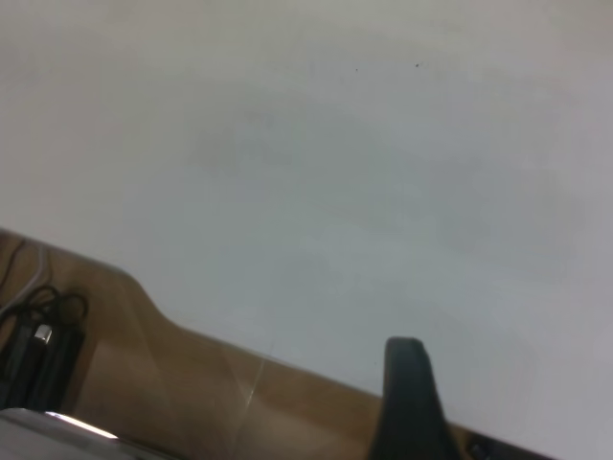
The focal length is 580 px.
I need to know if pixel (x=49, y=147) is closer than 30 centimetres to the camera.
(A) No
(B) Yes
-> A
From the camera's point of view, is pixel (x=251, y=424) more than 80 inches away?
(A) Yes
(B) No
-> B
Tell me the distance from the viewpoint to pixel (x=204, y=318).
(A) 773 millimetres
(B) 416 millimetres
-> B
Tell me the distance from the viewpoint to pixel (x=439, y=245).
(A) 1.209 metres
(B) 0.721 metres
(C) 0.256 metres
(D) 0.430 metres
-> D
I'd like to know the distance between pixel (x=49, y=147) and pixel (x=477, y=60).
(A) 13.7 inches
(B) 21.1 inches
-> A
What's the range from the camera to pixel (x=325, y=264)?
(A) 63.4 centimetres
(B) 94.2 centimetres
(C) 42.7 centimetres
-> C
